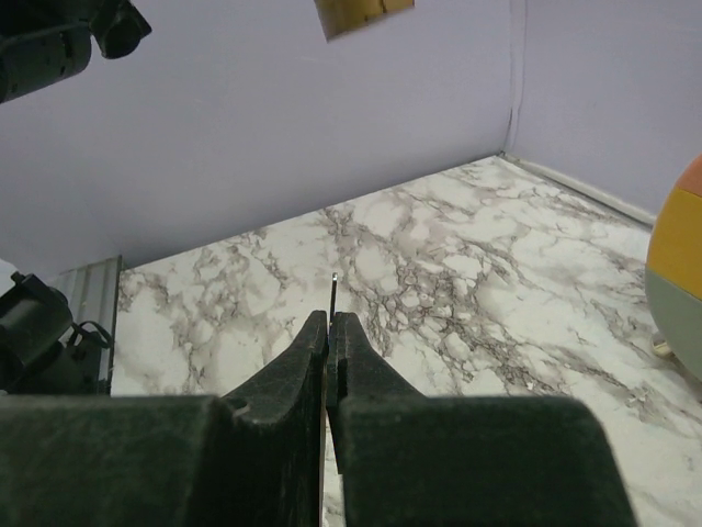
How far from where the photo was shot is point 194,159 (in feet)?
2.203

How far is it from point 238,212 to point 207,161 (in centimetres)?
10.0

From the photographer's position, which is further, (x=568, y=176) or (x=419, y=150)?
(x=419, y=150)

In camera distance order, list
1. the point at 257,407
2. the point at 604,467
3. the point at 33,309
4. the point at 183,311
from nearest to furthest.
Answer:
the point at 604,467 → the point at 257,407 → the point at 33,309 → the point at 183,311

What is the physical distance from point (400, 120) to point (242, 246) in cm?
35.3

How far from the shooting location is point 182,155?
2.172 feet

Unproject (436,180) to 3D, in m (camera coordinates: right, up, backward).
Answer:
(0.151, 0.154, -0.785)

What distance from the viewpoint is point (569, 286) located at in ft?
1.696

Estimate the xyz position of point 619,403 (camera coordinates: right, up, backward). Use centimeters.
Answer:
(24.0, -12.4, -38.5)

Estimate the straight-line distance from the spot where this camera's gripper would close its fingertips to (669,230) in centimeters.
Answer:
34.1

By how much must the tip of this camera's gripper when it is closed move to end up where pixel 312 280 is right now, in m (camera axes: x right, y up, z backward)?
(-0.049, -0.002, -0.444)

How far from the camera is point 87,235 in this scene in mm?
674

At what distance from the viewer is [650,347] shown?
0.429m

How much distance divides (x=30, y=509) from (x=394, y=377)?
67 millimetres

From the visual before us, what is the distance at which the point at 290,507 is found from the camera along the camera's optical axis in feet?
0.201

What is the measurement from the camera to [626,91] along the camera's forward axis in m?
0.592

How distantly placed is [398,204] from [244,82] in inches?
12.09

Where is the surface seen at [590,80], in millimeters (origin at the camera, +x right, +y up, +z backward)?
(356, 277, -641)

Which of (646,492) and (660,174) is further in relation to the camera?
(660,174)

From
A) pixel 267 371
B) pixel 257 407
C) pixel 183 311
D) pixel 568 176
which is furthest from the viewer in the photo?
pixel 568 176

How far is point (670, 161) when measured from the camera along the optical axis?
0.565 meters

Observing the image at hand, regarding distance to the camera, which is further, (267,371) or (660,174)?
(660,174)

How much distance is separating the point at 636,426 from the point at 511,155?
600mm

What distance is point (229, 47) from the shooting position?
611mm

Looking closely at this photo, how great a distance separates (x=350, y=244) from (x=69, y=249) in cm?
44.4

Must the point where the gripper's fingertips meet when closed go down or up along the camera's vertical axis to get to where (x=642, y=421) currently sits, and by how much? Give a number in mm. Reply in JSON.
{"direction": "down", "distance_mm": 116}

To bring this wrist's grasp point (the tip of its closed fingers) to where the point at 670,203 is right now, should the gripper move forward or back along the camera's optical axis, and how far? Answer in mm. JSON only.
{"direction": "forward", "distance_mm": 198}
